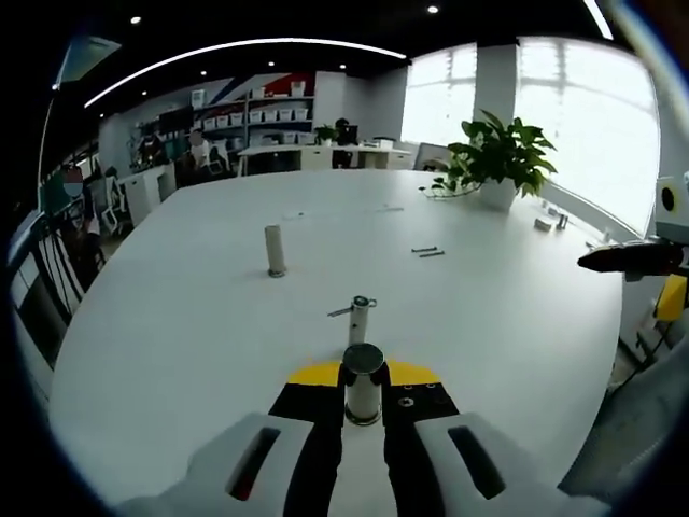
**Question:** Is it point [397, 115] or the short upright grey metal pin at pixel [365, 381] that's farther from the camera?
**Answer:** Point [397, 115].

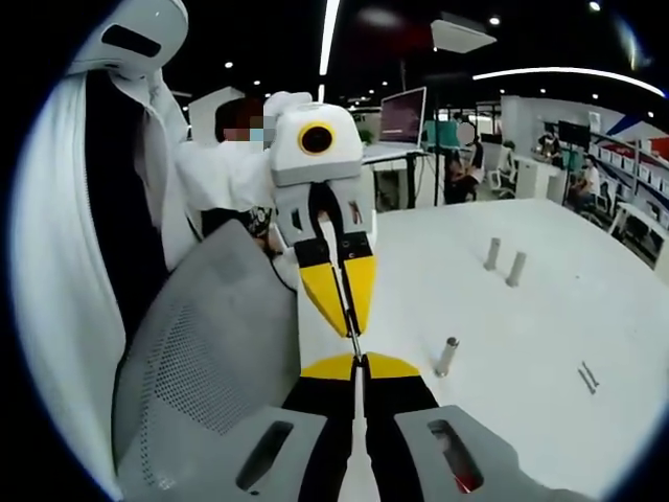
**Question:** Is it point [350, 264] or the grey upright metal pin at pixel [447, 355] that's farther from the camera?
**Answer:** The grey upright metal pin at pixel [447, 355].

